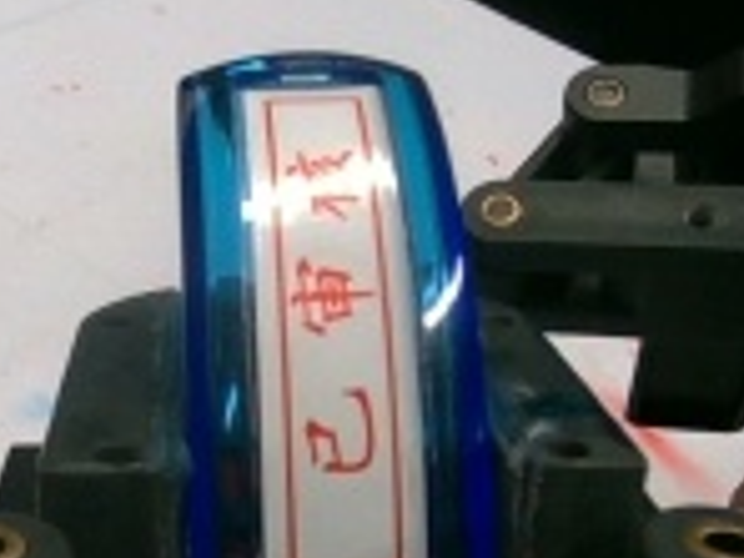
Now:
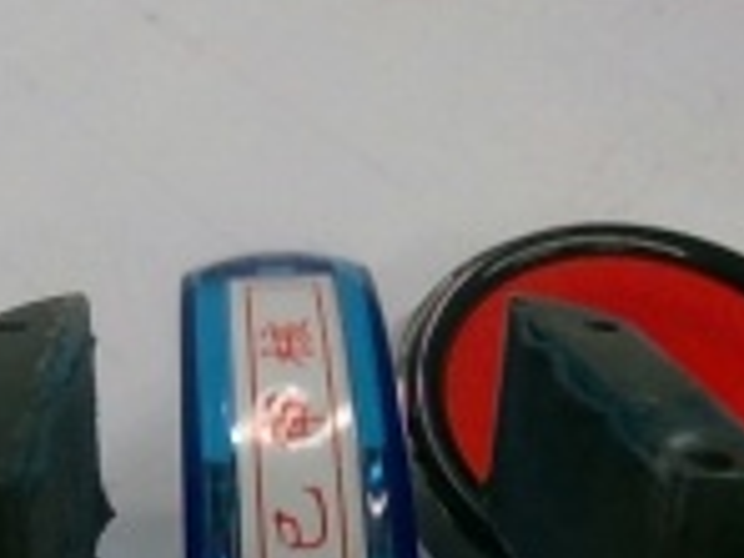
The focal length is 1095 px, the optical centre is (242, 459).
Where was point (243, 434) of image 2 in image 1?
moved
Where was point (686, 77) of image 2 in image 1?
out of view
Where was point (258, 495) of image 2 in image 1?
moved
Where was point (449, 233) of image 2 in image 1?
out of view
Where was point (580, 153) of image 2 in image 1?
out of view
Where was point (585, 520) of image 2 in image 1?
on the gripper
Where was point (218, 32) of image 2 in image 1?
out of view
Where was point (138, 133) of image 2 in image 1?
out of view
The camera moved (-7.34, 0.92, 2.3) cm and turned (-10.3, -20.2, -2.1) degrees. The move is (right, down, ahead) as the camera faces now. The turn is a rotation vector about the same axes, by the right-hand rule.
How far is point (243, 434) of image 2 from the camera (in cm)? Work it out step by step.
Same point in image 1: it moved, so can't triangulate
Estimated depth: about 9.3 cm
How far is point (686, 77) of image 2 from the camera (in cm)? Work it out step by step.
Same point in image 1: out of view, so can't triangulate
Estimated depth: about 20.8 cm
